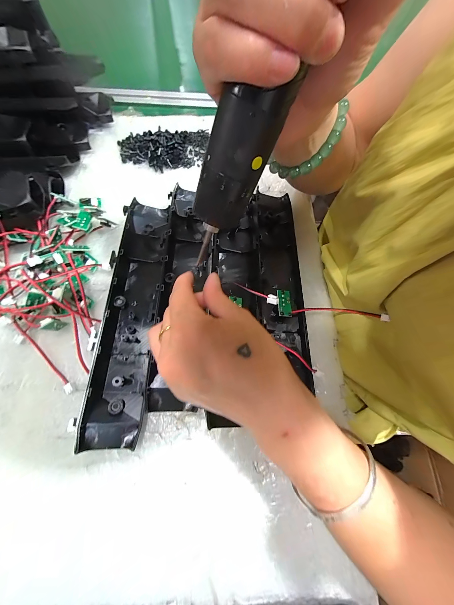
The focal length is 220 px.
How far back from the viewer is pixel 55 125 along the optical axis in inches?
12.33

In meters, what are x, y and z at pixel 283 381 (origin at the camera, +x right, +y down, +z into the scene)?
(0.033, 0.047, 0.128)

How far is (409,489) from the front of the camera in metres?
0.140

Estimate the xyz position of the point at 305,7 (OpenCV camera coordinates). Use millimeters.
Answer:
(26, -97, 71)

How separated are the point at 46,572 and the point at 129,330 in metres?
0.206

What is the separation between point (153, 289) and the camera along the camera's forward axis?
254 mm

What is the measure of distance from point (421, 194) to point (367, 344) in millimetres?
143

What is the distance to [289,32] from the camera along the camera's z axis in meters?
0.076

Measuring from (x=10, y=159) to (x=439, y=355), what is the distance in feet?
1.615

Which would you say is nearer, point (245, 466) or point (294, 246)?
point (245, 466)

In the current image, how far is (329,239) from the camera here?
30.1 centimetres

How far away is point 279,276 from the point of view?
0.866 ft

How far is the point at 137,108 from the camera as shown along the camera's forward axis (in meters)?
0.393

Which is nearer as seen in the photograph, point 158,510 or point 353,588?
point 353,588

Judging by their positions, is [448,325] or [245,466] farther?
[245,466]

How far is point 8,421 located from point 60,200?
26.1 cm

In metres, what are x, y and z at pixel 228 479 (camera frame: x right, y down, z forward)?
(0.002, 0.216, 0.264)

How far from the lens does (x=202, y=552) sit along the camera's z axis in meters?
0.198

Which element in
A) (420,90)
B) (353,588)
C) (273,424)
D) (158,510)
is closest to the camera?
(273,424)

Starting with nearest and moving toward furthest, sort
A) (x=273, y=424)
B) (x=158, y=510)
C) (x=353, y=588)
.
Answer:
(x=273, y=424) → (x=353, y=588) → (x=158, y=510)

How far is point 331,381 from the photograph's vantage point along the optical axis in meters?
0.228

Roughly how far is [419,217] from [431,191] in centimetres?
1.7

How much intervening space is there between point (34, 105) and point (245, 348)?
427mm
